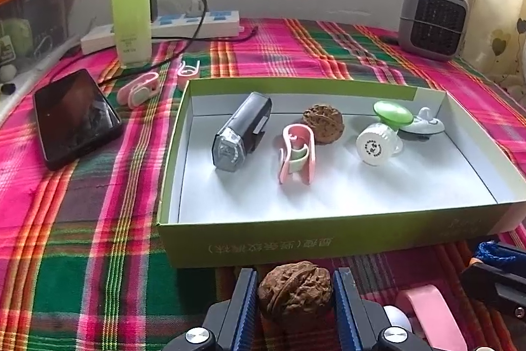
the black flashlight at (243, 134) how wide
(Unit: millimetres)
26

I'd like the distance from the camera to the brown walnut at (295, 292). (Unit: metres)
0.105

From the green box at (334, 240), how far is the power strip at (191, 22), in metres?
0.397

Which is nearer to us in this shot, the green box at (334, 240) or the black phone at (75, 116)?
green box

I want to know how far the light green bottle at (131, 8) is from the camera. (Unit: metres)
0.257

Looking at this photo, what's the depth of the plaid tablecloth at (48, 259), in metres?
0.136

